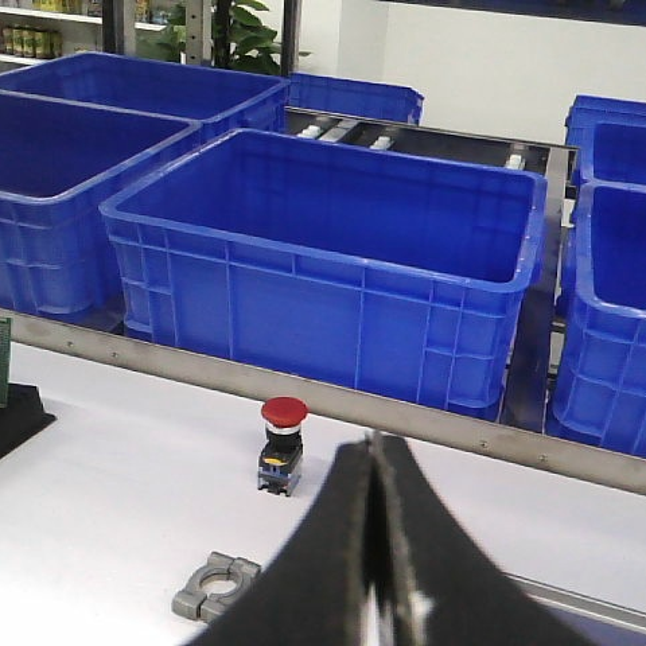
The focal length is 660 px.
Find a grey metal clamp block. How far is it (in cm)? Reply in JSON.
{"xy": [193, 604], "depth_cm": 43.3}
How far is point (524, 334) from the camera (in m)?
0.77
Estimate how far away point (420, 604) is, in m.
0.07
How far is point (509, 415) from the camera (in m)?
0.64
